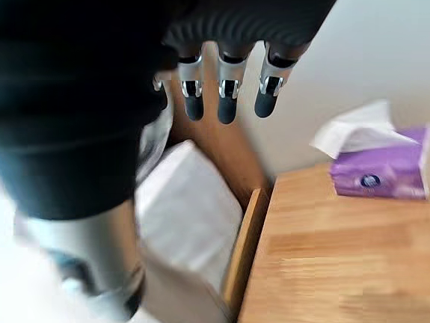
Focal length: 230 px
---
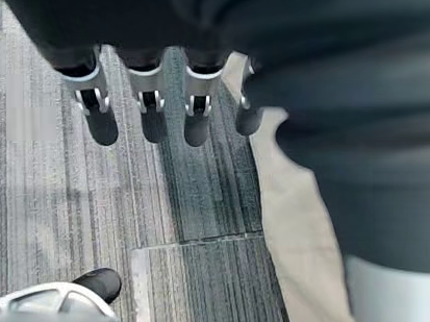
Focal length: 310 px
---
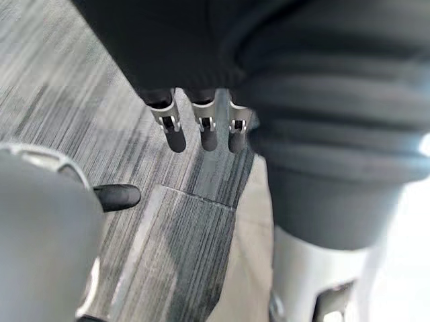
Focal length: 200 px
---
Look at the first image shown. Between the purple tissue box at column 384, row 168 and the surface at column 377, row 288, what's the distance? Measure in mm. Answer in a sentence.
The segment joining the purple tissue box at column 384, row 168 and the surface at column 377, row 288 has a length of 190 millimetres.
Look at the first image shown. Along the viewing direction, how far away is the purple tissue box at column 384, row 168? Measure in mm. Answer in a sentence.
The camera's distance to the purple tissue box at column 384, row 168 comes out to 378 millimetres.
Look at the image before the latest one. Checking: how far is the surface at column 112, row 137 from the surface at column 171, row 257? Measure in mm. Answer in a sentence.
A straight line from the surface at column 112, row 137 to the surface at column 171, row 257 would be 417 millimetres long.
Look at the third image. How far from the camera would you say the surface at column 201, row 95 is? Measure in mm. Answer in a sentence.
The camera sees the surface at column 201, row 95 at a depth of 125 millimetres.
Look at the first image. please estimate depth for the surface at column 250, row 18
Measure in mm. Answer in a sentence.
Relative to the camera, the surface at column 250, row 18 sits at a depth of 63 millimetres.
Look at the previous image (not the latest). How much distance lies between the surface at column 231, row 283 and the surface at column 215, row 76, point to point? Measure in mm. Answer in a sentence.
distance from the surface at column 231, row 283 to the surface at column 215, row 76 is roughly 490 millimetres
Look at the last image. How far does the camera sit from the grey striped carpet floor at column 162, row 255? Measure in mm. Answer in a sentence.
The scene depth at the grey striped carpet floor at column 162, row 255 is 502 millimetres.
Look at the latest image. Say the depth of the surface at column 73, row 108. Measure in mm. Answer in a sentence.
The distance from the camera to the surface at column 73, row 108 is 486 millimetres.
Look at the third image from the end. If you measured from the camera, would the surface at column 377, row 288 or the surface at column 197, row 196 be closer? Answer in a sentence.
From the camera's viewpoint, the closer of the surface at column 377, row 288 and the surface at column 197, row 196 is the surface at column 377, row 288.
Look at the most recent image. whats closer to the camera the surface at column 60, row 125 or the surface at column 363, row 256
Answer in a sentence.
Of the surface at column 60, row 125 and the surface at column 363, row 256, the camera is closer to the surface at column 363, row 256.
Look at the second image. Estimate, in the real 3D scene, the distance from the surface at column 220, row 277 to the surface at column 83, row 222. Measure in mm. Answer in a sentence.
Measured in 3D, the distance from the surface at column 220, row 277 to the surface at column 83, row 222 is 261 millimetres.
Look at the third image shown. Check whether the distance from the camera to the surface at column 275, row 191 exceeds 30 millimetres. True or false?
true
